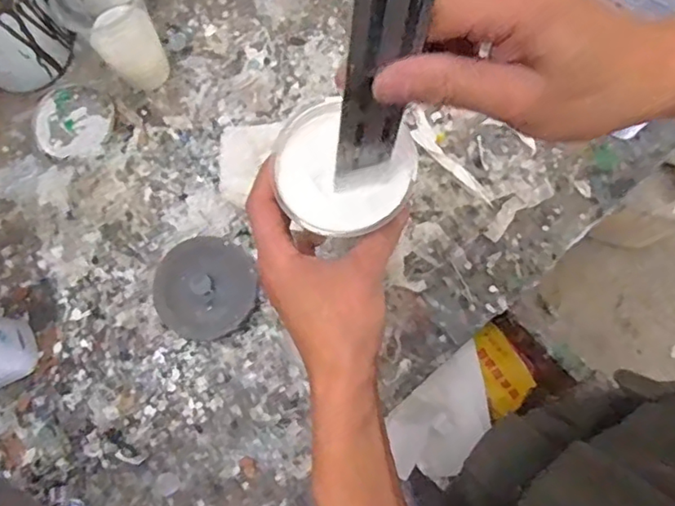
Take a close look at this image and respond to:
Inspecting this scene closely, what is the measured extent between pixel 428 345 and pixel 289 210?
0.998ft

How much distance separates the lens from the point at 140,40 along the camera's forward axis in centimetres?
61.6

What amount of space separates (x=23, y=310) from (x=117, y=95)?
0.843 ft

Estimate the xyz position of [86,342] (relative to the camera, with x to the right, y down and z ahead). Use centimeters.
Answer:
(-25.9, 9.2, 60.1)

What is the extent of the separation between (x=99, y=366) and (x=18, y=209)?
0.204m

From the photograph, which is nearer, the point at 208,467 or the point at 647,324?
the point at 208,467

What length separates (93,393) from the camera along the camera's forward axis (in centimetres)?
58.3

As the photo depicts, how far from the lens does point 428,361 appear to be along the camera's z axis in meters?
0.591

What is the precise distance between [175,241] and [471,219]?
312mm

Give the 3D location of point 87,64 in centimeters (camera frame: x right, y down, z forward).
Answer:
(-29.3, -22.1, 68.2)

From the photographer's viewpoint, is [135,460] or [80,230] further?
[80,230]

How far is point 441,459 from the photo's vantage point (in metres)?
0.651

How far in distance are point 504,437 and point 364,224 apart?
0.240 metres

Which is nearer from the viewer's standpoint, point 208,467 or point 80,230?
point 208,467

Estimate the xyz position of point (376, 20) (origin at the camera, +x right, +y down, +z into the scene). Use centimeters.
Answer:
(1.4, -8.5, 21.6)

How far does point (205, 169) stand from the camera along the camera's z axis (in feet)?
2.083

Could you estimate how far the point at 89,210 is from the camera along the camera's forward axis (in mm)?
629

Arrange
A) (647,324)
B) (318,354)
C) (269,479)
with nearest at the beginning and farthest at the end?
1. (318,354)
2. (269,479)
3. (647,324)

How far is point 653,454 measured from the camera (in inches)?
11.79

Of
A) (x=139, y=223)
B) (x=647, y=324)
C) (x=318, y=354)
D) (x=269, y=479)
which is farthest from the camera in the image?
(x=647, y=324)

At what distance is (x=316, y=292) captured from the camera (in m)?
0.339

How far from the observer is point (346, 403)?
0.329 m
